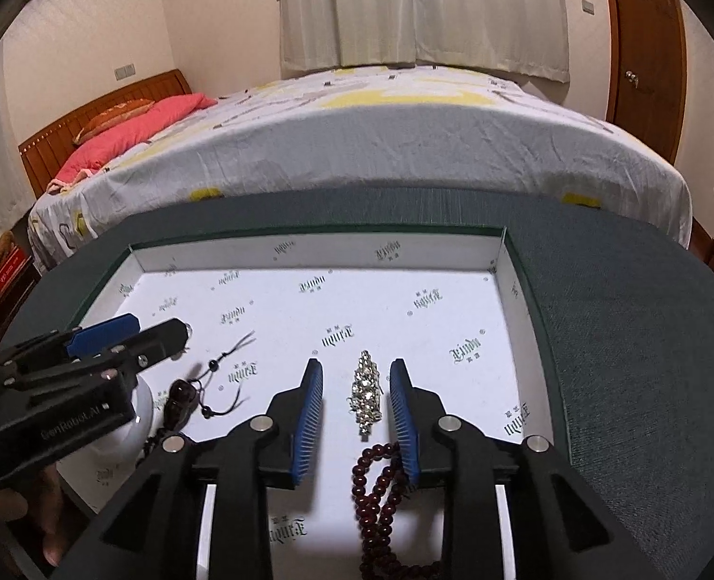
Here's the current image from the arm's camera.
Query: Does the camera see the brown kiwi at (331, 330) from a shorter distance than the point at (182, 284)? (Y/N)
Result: I can't find the brown kiwi in this picture.
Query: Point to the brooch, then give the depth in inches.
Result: (367, 393), 5.4 inches
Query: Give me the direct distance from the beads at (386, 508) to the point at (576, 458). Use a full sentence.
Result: From the beads at (386, 508) to the point at (576, 458) it is 3.9 inches.
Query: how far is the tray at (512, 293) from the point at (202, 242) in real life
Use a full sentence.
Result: As the crow flies, the point at (202, 242) to the tray at (512, 293) is 8.9 inches.
